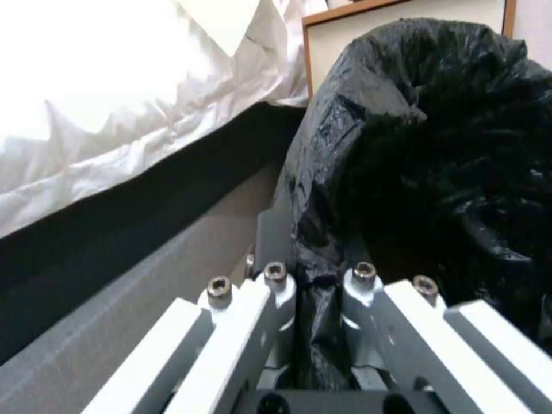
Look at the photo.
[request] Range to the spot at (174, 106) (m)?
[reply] 0.460 meters
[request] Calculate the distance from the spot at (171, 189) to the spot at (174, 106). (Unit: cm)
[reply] 12.1 centimeters
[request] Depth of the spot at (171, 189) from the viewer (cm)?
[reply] 52.2 centimeters
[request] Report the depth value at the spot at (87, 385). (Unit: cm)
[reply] 41.3 centimeters
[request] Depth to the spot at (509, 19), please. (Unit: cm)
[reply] 44.3 centimeters
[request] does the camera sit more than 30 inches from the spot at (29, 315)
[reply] no
